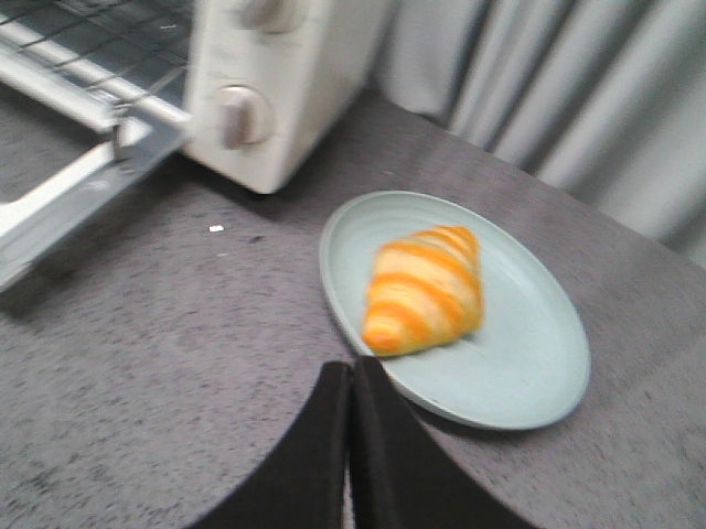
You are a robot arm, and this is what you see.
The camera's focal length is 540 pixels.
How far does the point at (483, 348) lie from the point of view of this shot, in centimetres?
38.1 centimetres.

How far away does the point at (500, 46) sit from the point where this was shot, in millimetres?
552 millimetres.

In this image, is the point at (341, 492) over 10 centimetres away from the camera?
No.

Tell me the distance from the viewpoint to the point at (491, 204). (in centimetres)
52.7 centimetres.

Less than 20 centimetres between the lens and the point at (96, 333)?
No.

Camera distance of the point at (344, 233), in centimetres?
39.7 centimetres.

